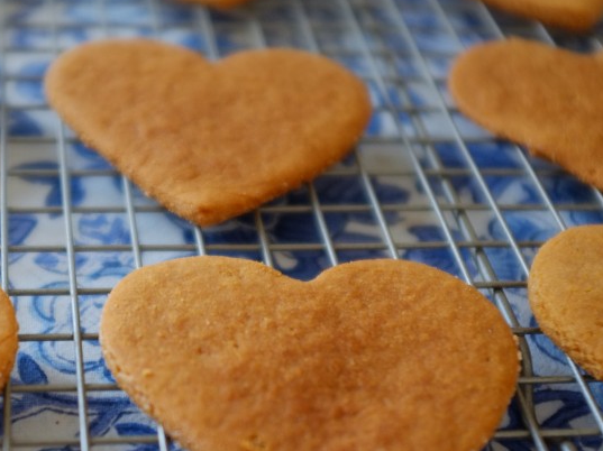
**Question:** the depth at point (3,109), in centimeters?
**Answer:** About 34.0 cm.

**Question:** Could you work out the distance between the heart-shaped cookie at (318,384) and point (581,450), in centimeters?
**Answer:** Just about 5.0 cm.

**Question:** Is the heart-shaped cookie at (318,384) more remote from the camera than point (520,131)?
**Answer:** No

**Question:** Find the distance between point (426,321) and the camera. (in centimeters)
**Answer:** 28.2 cm from the camera.

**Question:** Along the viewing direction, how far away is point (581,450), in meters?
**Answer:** 0.277 m.

